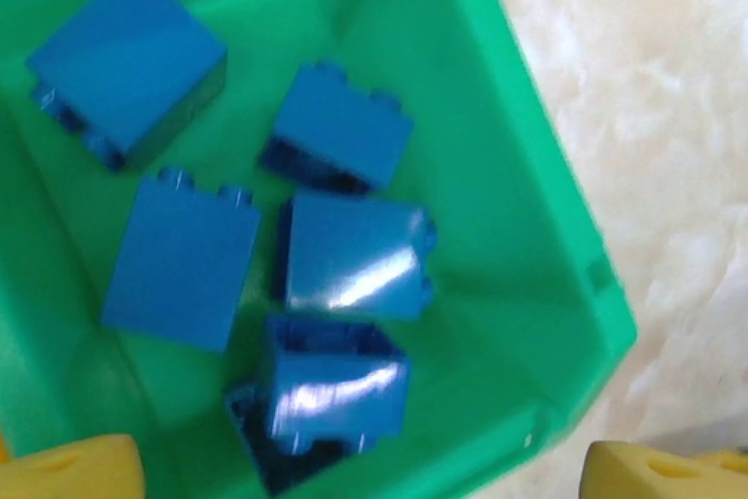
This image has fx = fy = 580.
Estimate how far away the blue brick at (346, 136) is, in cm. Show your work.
Actual size ≈ 3.1 cm
Endpoints: (282, 109), (399, 159)
Size in pixels = √((399 − 282)² + (159 − 109)²) = 127 px
Distance = focal length × actual size / size in pixels = 580 × 3.1 / 127 = 14.2 cm
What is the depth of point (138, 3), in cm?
14.2
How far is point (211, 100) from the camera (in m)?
0.17
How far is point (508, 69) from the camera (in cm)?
12.0
